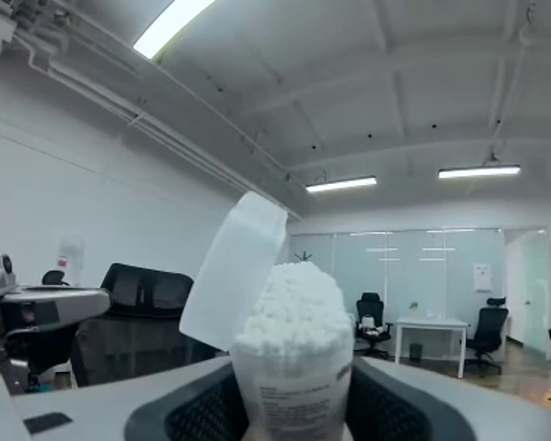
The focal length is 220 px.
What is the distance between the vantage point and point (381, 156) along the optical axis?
370.8cm

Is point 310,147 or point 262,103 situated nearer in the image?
point 262,103

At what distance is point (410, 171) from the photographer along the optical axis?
3.887m

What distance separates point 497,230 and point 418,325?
7.645 ft

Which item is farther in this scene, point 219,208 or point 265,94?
point 219,208

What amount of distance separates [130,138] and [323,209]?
12.371 ft

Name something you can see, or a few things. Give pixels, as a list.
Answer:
- tub (296, 403)

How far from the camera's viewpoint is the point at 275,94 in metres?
2.905

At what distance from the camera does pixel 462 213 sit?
3.183 m

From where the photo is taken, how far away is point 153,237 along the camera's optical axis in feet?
9.094

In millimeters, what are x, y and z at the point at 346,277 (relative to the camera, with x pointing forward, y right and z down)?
(4054, 1366, 1089)

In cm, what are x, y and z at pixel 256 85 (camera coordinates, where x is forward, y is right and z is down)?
(295.4, -29.5, -189.9)

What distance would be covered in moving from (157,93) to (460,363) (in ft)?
17.466

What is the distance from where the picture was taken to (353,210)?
4.406 meters

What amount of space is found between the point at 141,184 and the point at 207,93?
159.1 centimetres

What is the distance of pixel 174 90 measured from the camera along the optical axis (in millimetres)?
2753

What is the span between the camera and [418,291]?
3.231 m

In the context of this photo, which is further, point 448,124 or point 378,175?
point 378,175
